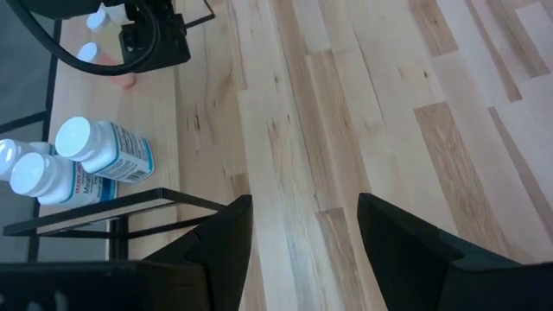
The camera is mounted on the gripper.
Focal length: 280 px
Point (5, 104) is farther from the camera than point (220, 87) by 1624 millimetres.
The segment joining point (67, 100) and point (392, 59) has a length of 481 millimetres.
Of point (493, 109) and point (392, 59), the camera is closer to point (493, 109).
